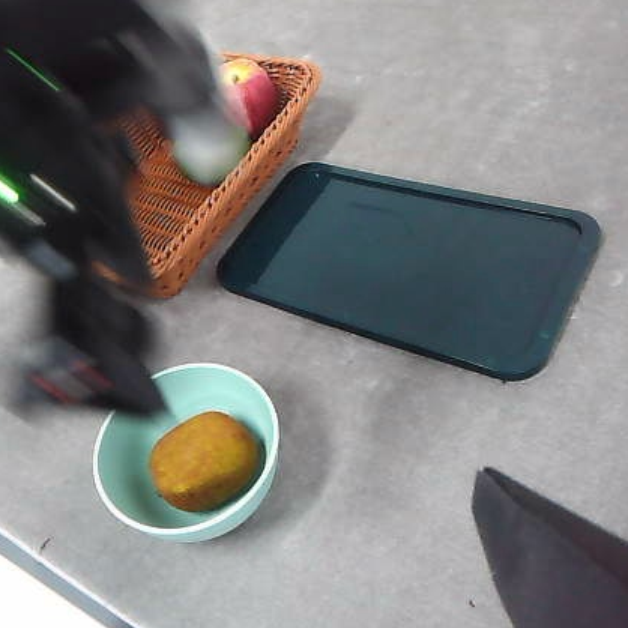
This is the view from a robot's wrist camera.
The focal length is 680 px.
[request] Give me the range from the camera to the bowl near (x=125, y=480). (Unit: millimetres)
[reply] approx. 442mm
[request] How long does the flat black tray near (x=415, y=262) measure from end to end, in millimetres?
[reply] approx. 271mm
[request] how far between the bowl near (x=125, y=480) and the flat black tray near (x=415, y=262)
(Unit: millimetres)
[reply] approx. 278mm
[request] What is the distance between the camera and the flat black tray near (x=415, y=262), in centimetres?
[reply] approx. 53.3cm
